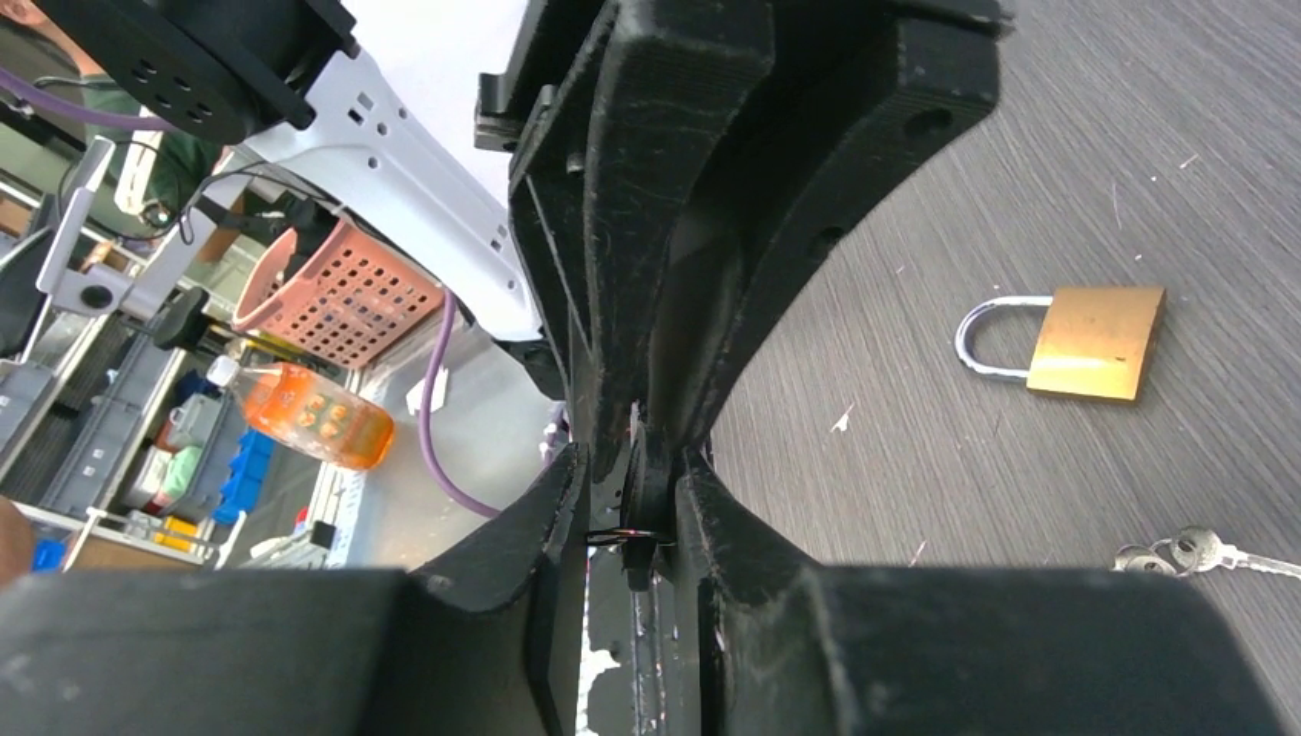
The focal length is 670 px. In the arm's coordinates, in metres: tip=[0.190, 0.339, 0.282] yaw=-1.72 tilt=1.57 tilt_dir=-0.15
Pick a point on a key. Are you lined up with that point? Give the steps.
Key: pixel (1136, 552)
Spot straight below the gripper: (956, 702)
Gap right in the picture ≈ 0.097 m
Gap up in the picture ≈ 0.048 m
Picture right, in the arm's axes = (cos(yaw), sin(yaw)) = (cos(-1.72), sin(-1.72)) = (-0.149, -0.989)
Picture up, in the arm's axes = (-sin(yaw), cos(yaw)) = (0.989, -0.149)
Move = gap right × picture right + gap up × picture up = 0.097 × (-0.149, -0.989) + 0.048 × (0.989, -0.149) = (0.033, -0.103) m
Goal = tip + move = (0.190, 0.339) + (0.033, -0.103) = (0.223, 0.236) m
Distance to move = √(0.033² + (-0.103)²) = 0.108 m
Lined up (within 0.02 m)? 0.108 ≥ 0.02, so no
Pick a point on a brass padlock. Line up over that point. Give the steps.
Brass padlock: pixel (1103, 318)
Spot straight below the gripper: (956, 702)
Gap right in the picture ≈ 0.132 m
Gap up in the picture ≈ 0.162 m
Picture right, in the arm's axes = (cos(yaw), sin(yaw)) = (cos(-1.72), sin(-1.72)) = (-0.149, -0.989)
Picture up, in the arm's axes = (-sin(yaw), cos(yaw)) = (0.989, -0.149)
Move = gap right × picture right + gap up × picture up = 0.132 × (-0.149, -0.989) + 0.162 × (0.989, -0.149) = (0.141, -0.155) m
Goal = tip + move = (0.190, 0.339) + (0.141, -0.155) = (0.331, 0.184) m
Distance to move = √(0.141² + (-0.155)²) = 0.210 m
Already lined up (within 0.02 m)? 0.210 ≥ 0.02, so no
